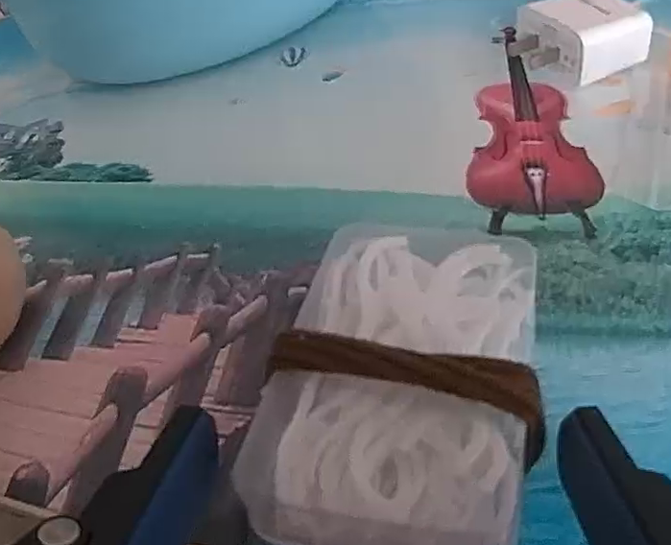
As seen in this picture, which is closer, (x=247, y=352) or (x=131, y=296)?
(x=247, y=352)

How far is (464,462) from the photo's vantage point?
10.5 centimetres

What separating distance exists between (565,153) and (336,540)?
0.147 meters

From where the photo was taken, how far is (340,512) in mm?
106

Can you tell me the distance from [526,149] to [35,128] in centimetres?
23.3

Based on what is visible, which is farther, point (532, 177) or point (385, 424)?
point (532, 177)

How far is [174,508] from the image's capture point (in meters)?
0.088

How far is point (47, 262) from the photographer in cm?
19.8

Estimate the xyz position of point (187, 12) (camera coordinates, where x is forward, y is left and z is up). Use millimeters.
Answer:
(221, 63, 106)

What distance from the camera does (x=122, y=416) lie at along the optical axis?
0.498 feet

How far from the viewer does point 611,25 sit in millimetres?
197

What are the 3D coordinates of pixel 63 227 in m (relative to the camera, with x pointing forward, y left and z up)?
(0.209, 0.105, 0.016)

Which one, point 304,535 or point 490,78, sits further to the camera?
point 490,78

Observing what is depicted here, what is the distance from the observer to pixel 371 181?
0.637 ft

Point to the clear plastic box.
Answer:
(405, 398)

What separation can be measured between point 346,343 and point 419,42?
18.0 centimetres

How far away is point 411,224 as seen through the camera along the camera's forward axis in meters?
0.179

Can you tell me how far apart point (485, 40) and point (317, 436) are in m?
0.203
